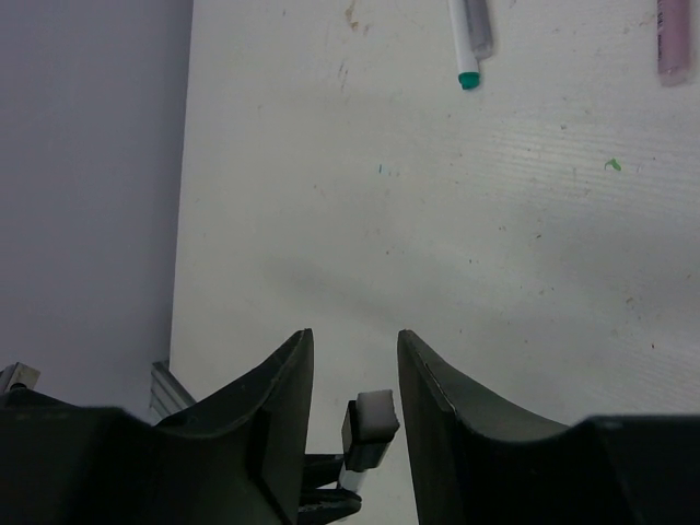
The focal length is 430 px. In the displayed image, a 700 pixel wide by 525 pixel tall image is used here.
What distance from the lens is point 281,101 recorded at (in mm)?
410

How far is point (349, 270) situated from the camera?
35.9 centimetres

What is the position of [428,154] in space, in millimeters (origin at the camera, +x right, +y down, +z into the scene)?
(48, -79, 296)

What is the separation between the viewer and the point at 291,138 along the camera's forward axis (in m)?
0.402

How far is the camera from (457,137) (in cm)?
27.9

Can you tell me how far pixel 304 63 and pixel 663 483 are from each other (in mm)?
412

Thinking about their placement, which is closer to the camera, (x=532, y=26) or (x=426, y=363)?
(x=426, y=363)

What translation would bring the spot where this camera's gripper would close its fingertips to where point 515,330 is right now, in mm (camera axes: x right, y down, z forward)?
(96, 19, 110)

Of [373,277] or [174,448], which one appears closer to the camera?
[174,448]

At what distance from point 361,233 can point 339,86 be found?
12.3 centimetres

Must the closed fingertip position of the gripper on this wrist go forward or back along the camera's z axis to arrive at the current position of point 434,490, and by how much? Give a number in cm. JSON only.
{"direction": "back", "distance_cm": 7.1}

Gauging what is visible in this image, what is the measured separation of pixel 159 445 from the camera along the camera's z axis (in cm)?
3.9

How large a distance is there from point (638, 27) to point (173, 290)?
2.089ft

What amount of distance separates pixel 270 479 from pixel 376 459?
6.4cm

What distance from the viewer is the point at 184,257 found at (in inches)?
23.10

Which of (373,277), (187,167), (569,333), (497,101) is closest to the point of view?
(569,333)

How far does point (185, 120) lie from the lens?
1.836ft

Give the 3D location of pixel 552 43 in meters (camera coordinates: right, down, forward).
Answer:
(0.107, -0.124, 0.234)

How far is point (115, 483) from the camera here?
0.033m

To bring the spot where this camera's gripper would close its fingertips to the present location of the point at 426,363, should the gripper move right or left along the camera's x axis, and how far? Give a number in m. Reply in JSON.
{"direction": "right", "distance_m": 0.018}

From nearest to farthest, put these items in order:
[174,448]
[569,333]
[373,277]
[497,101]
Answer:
1. [174,448]
2. [569,333]
3. [497,101]
4. [373,277]

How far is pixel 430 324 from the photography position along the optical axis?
11.95 inches

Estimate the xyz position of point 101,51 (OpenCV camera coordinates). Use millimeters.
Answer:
(-313, -264, 516)

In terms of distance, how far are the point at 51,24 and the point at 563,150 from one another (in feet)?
1.842

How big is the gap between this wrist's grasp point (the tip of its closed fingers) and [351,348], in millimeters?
218

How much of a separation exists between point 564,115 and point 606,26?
4.5cm

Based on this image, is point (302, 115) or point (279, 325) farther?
point (279, 325)
